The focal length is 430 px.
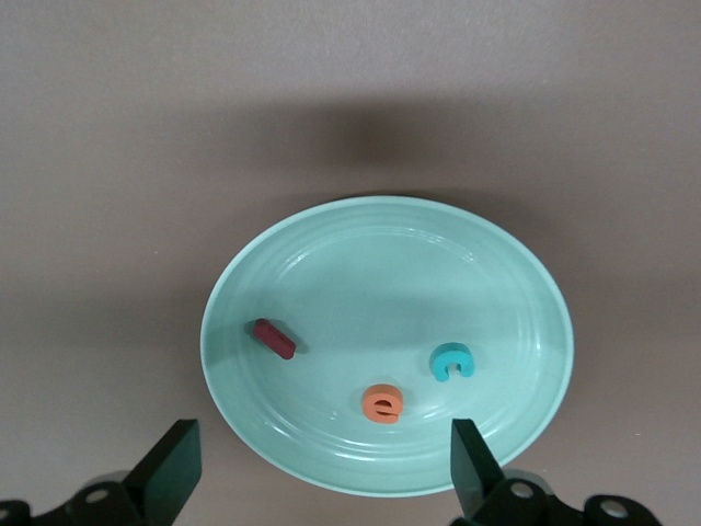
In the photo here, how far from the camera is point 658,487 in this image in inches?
11.48

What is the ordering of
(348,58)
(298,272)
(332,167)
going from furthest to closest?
(298,272)
(332,167)
(348,58)

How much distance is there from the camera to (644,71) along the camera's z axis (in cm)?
18.3

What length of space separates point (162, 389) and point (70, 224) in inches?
4.64

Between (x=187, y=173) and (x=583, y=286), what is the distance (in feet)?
0.712

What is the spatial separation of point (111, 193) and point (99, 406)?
0.510 feet

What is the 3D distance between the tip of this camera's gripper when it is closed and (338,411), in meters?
0.110

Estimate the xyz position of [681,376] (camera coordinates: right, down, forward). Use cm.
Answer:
(19.6, 6.5, 25.1)

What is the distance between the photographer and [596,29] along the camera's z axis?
177 mm

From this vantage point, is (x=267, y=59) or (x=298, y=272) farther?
(x=298, y=272)

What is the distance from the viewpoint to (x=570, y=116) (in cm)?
19.3

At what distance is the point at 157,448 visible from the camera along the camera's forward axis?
12.7cm

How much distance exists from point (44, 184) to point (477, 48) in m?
0.225

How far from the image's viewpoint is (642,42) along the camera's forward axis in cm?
17.9

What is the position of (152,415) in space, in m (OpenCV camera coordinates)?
(-0.137, 0.101, 0.288)

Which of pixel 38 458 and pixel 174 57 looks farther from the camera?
pixel 38 458

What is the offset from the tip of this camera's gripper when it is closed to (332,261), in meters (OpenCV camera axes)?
(-0.001, -0.066, 0.061)

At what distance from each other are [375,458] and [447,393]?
0.066m

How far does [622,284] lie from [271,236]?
188mm

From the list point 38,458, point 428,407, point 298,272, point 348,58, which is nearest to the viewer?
point 348,58

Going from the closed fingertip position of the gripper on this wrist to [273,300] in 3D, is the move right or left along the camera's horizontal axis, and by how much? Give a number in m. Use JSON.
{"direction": "left", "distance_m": 0.035}

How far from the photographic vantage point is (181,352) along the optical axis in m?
0.263

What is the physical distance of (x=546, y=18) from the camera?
177 mm

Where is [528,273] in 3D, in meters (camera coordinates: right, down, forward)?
(0.085, 0.003, 0.205)

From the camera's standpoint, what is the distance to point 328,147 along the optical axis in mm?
205

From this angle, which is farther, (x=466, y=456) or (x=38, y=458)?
(x=38, y=458)

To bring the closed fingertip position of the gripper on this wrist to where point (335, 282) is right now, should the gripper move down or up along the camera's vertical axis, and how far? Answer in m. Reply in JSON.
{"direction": "up", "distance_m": 0.054}
